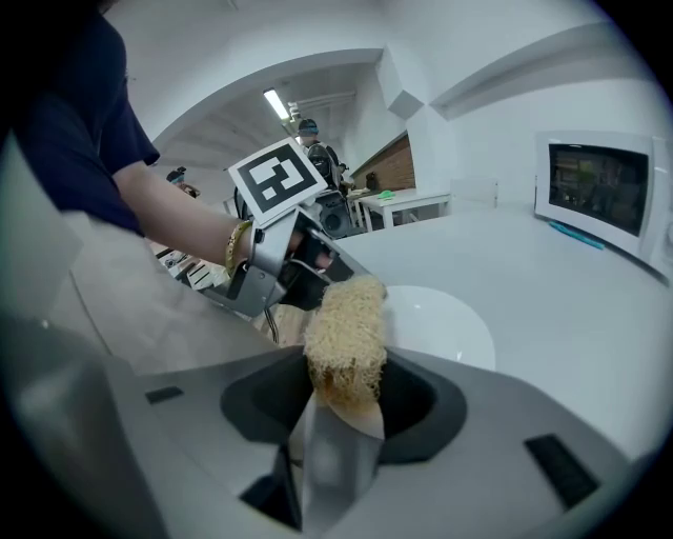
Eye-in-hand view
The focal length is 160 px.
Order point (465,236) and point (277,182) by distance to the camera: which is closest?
point (277,182)
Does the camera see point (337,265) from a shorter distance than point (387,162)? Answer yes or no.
Yes
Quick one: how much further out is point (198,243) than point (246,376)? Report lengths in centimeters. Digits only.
8.5
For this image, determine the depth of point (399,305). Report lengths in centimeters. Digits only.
15.5
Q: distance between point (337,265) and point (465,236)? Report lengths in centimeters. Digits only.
30.3
